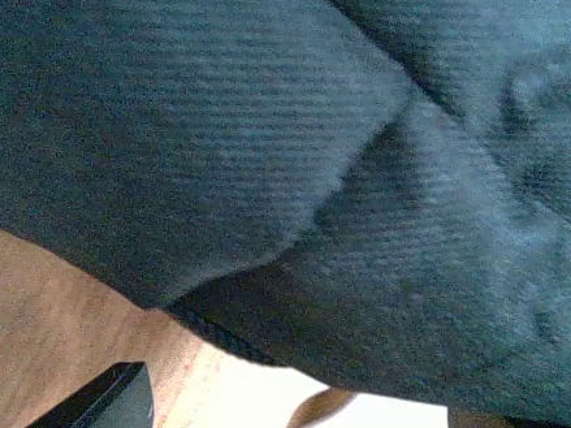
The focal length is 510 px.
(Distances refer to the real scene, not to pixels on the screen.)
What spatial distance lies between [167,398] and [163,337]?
0.014 m

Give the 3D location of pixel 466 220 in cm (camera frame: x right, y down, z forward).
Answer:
(1.8, 0.1, 5.0)

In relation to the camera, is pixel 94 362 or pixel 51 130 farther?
pixel 94 362

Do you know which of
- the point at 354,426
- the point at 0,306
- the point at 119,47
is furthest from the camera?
the point at 354,426

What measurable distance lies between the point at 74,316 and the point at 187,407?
3.4 centimetres

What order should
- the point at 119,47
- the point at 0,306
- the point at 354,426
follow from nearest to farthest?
the point at 119,47, the point at 0,306, the point at 354,426

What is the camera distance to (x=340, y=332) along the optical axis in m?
0.059

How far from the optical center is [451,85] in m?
0.047

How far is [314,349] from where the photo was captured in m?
0.064

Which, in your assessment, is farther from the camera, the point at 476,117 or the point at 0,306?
the point at 0,306

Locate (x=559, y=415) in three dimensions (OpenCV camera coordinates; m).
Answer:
(0.035, 0.025, 0.063)

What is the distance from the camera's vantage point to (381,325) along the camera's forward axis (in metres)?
0.056

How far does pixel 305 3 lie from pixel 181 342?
0.315ft

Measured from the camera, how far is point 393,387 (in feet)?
0.209

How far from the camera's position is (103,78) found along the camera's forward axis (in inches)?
1.76

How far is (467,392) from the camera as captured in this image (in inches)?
2.40

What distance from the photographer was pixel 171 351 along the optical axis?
12.1 cm

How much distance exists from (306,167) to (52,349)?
88 millimetres

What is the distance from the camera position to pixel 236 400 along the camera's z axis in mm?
127

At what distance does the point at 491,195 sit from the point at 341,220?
0.050ft

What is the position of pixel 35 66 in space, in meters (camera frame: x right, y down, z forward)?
(-0.022, -0.013, 0.046)
